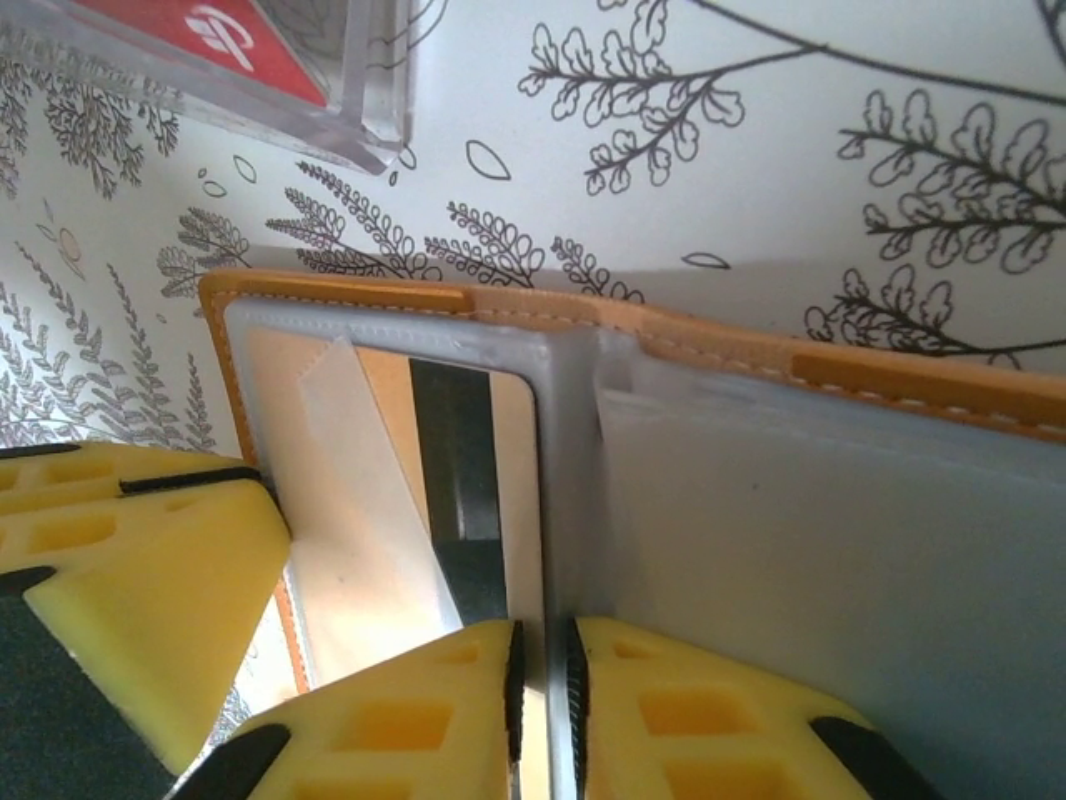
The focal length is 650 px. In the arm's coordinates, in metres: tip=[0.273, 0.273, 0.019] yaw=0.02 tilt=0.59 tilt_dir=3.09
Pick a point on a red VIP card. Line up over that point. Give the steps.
Red VIP card: pixel (230, 34)
Going straight down, the gripper lands at: (546, 647)
Offset right in the picture ~ -0.032 m
Offset up in the picture ~ 0.079 m
Picture right, in the arm's axes = (cos(yaw), sin(yaw)) = (cos(0.02), sin(0.02)) = (1.000, 0.020)
Picture up, in the arm's axes = (-sin(yaw), cos(yaw)) = (-0.020, 1.000)
Move = offset right * picture right + offset up * picture up = -0.032 * (1.000, 0.020) + 0.079 * (-0.020, 1.000) = (-0.034, 0.078) m
New position = tip + move = (0.273, 0.273) + (-0.034, 0.078) = (0.239, 0.351) m
Length of the move = sqrt((-0.034)**2 + 0.078**2) = 0.085 m
Lined up before moving (within 0.02 m)? 0.085 >= 0.02, so no
